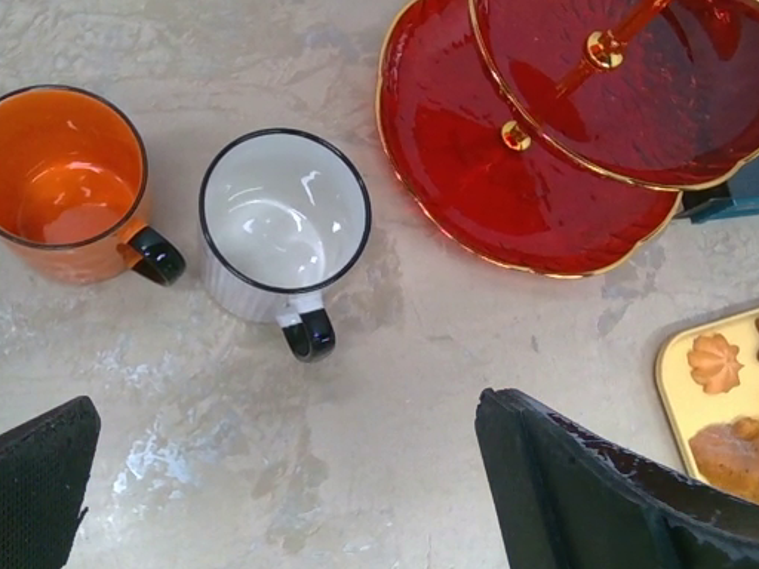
(1) Which side of the brown pastry @ x=755, y=461, right or left, should a spoon go if it must sit between the brown pastry @ x=755, y=461 and the white mug @ x=283, y=197 in the picture?
Solution: Left
(2) Starting above the white mug @ x=283, y=197, does the gripper need to move left in the image to reach the brown pastry @ x=755, y=461?
Solution: No
(3) If the photo is revealed on screen with an upward wipe, which of the orange mug @ x=52, y=156 or the brown pastry @ x=755, y=461 shows up first?
Solution: The brown pastry
